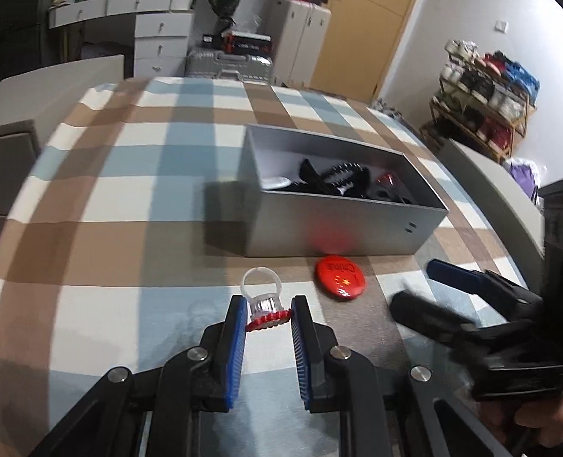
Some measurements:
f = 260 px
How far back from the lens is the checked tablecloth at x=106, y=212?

18.9 centimetres.

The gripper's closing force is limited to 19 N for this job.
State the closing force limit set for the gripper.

The closing force limit is 19 N.

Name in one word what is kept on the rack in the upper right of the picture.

Shoes

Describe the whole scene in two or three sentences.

A black two-fingered gripper reaches over a table with a checked cover in brown, blue and white, with a small red and white object with a clear ring between its fingertips. A grey open box holding some dark items and a red round object are also on the table. The background has drawers, a silver case and a rack, and part of another black device and a hand show at the right edge.

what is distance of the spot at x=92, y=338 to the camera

12.2 centimetres.

